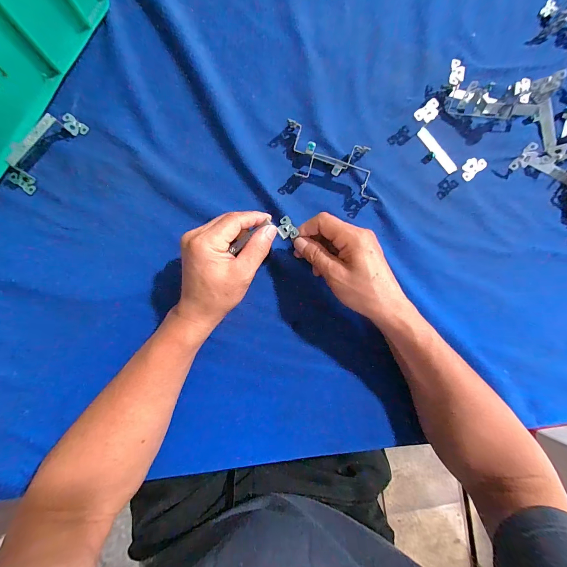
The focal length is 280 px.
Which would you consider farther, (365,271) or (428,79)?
(428,79)

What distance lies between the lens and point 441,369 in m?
0.284

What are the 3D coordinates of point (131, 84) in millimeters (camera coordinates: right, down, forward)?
(-189, -249, 348)

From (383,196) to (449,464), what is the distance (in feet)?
1.067

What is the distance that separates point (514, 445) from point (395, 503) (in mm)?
834

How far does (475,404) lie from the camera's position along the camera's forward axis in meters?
0.282

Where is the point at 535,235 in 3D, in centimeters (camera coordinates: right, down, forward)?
(33.1, -6.3, 36.6)

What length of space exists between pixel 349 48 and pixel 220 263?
0.345 metres

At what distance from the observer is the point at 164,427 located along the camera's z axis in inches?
11.84

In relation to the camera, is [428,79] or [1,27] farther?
[428,79]

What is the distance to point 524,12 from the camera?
375 millimetres

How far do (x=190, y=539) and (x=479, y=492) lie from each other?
0.342 m

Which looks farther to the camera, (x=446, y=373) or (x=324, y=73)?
(x=324, y=73)

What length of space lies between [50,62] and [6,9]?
5.7 cm

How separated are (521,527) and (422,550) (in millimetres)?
961

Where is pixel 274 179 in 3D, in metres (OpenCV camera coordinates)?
(-0.011, -0.131, 0.351)

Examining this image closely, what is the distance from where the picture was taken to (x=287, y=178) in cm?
35.2

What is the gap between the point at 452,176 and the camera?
0.362 meters

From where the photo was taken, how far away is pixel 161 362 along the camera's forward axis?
275 millimetres

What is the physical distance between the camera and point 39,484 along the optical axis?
246 mm

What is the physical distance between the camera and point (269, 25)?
14.27 inches
